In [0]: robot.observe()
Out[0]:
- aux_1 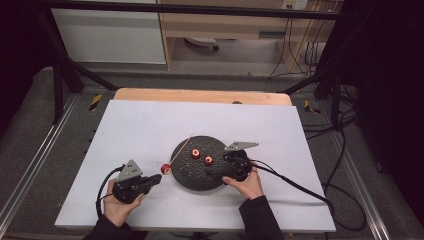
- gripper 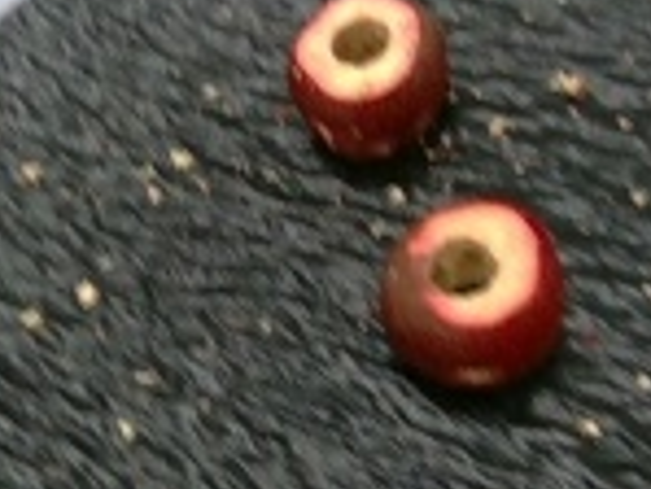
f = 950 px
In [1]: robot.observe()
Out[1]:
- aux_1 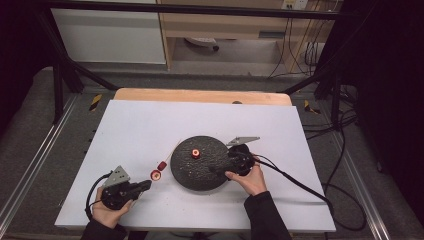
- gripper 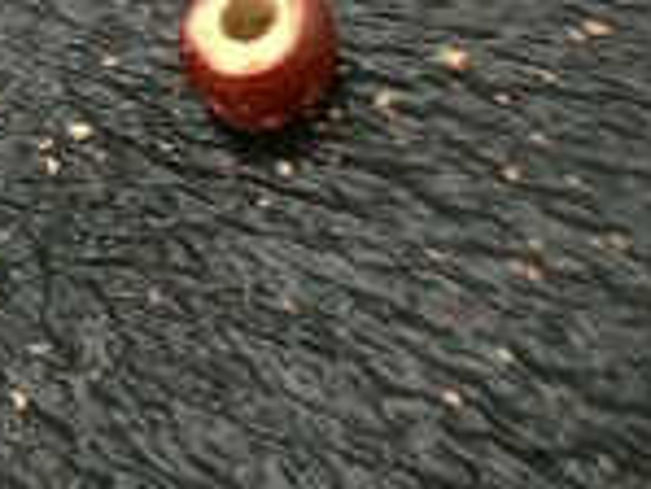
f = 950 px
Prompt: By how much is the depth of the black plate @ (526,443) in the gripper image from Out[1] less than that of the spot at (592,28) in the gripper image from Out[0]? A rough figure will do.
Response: 4 centimeters.

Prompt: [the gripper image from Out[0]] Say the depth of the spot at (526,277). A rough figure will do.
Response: 15 centimeters.

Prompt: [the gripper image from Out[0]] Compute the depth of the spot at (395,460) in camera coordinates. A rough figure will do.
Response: 15 centimeters.

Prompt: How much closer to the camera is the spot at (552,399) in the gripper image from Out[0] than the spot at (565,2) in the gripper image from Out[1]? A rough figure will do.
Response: 3 centimeters.

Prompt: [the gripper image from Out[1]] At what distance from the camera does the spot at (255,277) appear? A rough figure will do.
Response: 17 centimeters.

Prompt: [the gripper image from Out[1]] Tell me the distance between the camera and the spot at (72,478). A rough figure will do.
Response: 16 centimeters.

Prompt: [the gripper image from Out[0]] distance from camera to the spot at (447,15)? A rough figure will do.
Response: 20 centimeters.

